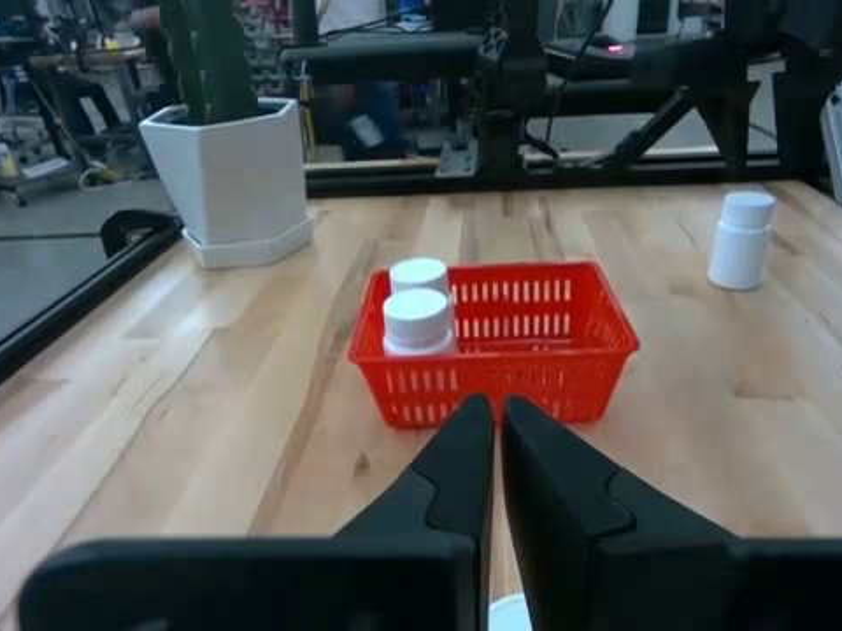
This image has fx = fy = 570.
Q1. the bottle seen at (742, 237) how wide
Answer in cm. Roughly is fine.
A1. Roughly 4 centimetres.

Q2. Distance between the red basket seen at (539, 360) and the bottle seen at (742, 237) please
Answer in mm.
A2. Somewhere around 255 millimetres.

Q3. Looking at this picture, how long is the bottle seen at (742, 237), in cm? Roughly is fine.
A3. My estimate is 8 centimetres.

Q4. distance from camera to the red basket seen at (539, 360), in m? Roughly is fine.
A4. Roughly 0.30 metres from the viewpoint.

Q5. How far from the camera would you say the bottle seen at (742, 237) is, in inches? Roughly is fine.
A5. Looks like 18 inches.

